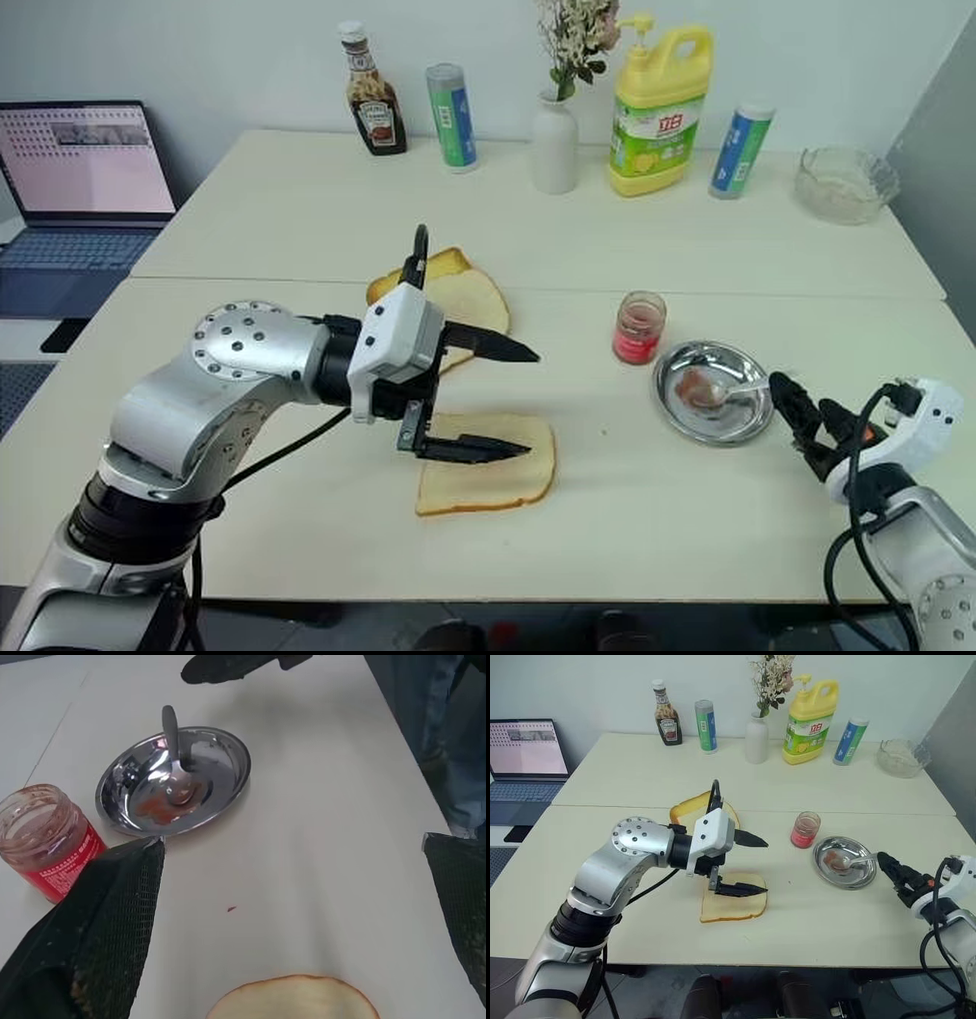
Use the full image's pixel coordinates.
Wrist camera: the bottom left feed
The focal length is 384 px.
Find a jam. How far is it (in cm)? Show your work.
Position in the image: (42, 845)
Edges: (14, 868), (73, 802)
Span in pixels = sqrt((73 - 14)^2 + (868 - 802)^2) = 89 px
Actual span ≈ 5.6 cm
Depth = focal length * actual span / span in pixels = 384 * 5.6 / 89 = 24.2 cm
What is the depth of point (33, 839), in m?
0.24
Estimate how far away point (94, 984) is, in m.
0.06
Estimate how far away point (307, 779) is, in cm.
34.6
